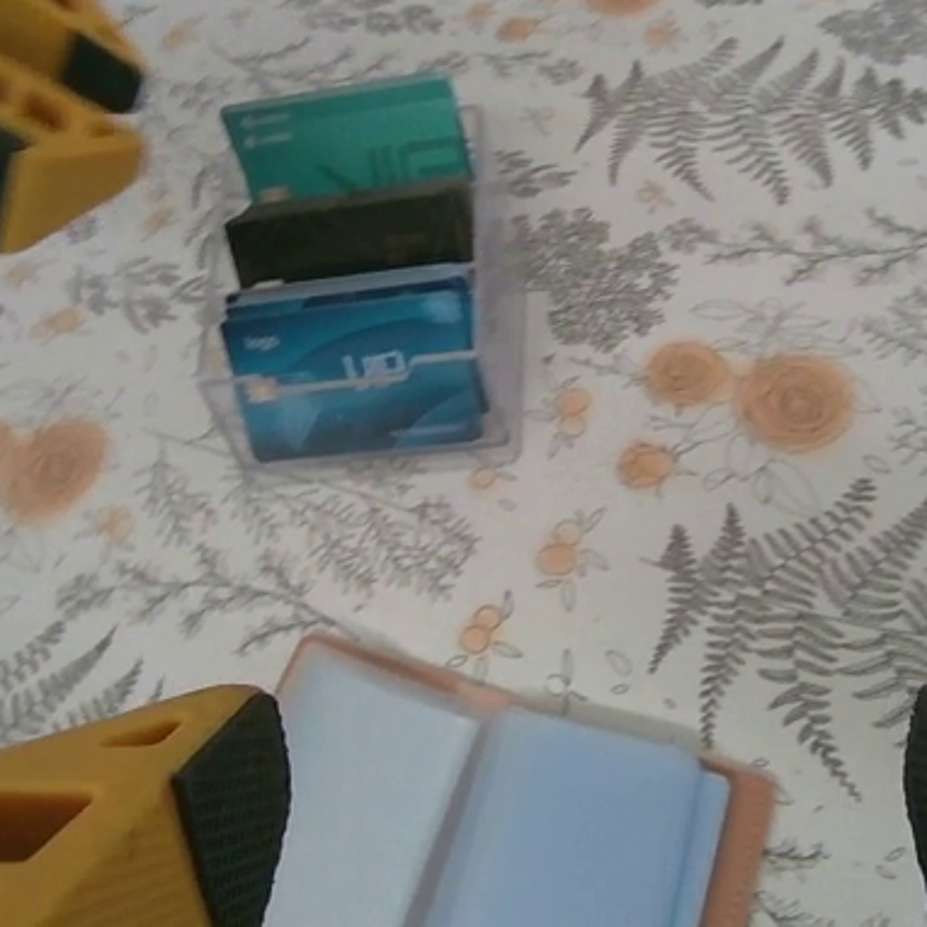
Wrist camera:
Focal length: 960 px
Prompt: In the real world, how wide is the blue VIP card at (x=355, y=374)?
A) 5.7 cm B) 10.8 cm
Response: A

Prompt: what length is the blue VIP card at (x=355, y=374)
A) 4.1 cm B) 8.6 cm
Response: B

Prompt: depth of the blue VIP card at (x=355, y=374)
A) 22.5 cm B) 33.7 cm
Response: B

